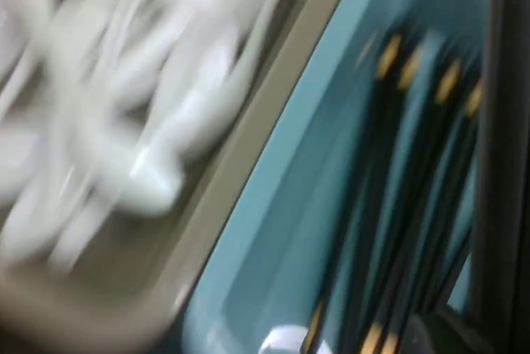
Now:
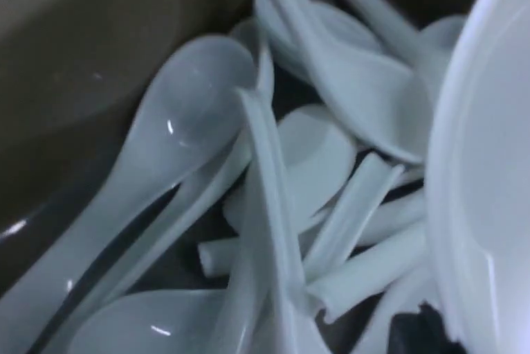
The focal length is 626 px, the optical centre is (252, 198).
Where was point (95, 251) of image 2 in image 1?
out of view
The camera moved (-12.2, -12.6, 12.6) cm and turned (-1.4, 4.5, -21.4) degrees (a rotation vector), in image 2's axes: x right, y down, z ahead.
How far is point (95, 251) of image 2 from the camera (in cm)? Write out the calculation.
In image 1: out of view, so can't triangulate
Depth by eye ≈ 22.2 cm
